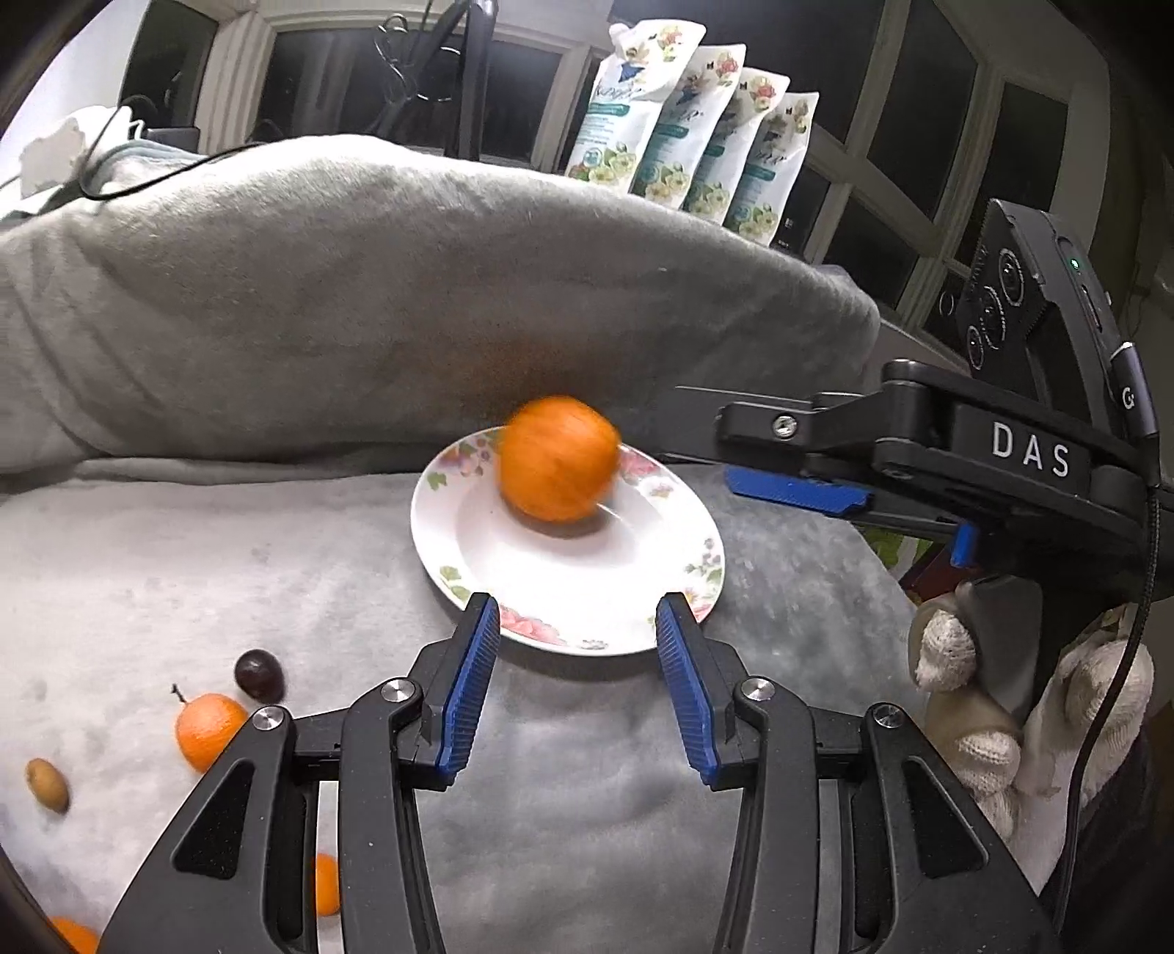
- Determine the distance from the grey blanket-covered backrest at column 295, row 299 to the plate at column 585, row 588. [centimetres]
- Somewhere around 22.2cm.
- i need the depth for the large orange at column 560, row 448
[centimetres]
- Around 24.8cm.
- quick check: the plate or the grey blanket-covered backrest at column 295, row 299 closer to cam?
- The grey blanket-covered backrest.
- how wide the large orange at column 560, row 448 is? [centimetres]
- About 7.0cm across.
